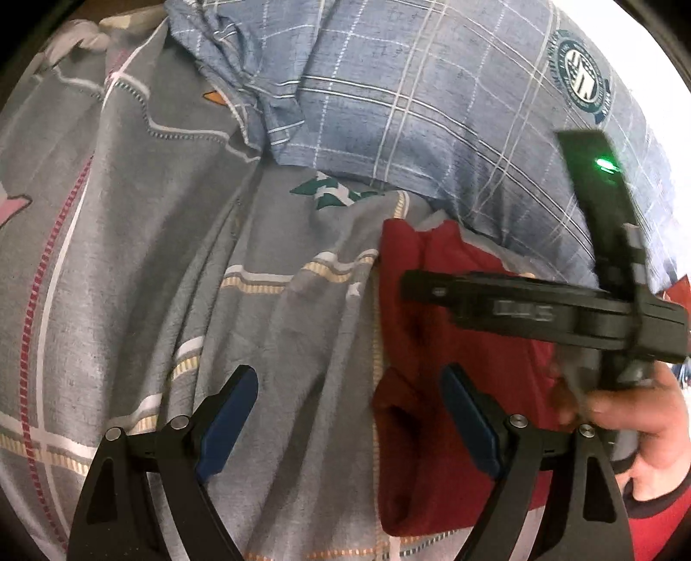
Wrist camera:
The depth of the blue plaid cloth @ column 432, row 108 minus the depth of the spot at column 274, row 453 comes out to 5 in.
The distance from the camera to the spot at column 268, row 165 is 12 in.
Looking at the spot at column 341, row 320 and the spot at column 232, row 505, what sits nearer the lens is the spot at column 232, row 505.
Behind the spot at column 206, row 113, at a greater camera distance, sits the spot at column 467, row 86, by 2 in.
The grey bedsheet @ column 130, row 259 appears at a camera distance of 5 in.
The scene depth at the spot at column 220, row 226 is 9 in.
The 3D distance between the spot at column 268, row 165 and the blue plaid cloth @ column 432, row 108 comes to 9 in.
